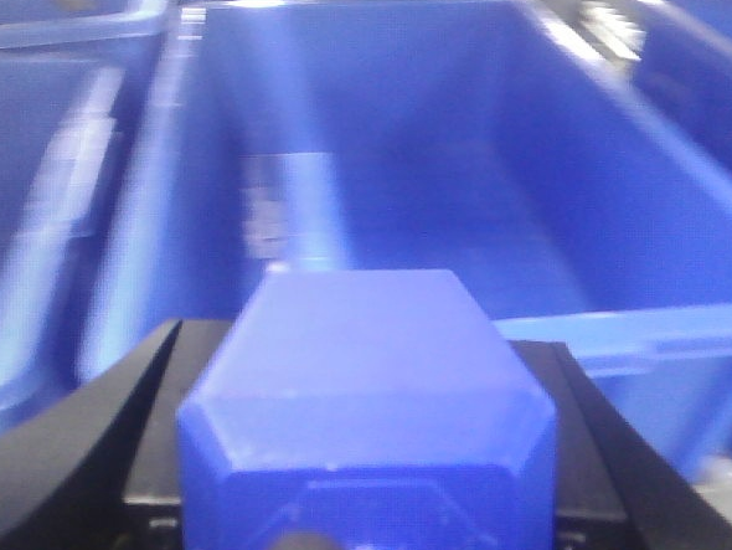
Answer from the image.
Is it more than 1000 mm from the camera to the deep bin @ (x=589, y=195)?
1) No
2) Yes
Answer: 1)
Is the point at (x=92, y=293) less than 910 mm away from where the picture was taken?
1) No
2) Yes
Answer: 2)
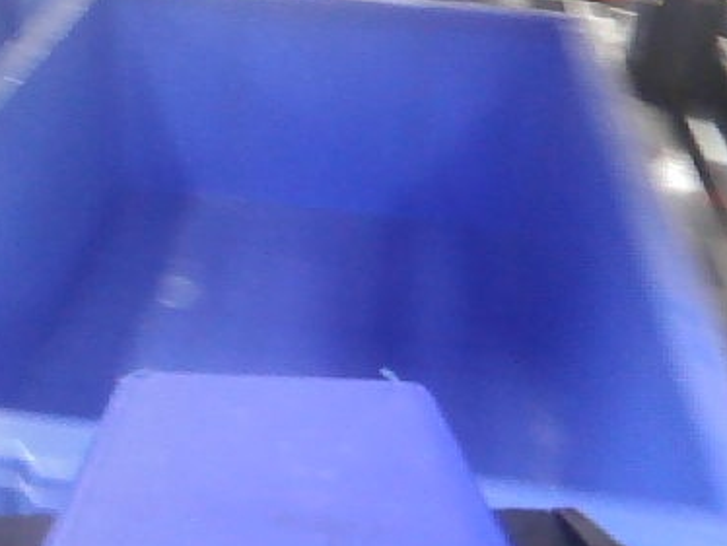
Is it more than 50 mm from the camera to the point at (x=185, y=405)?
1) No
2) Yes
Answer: 2)
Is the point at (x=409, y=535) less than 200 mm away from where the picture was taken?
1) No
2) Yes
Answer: 2)
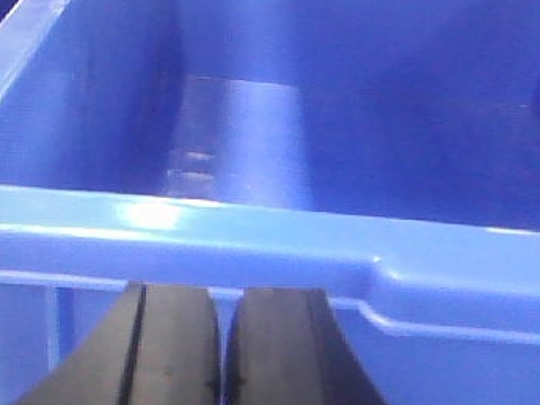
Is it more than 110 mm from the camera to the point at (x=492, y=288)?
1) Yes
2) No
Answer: 1)
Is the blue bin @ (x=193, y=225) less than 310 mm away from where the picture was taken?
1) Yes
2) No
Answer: 1)
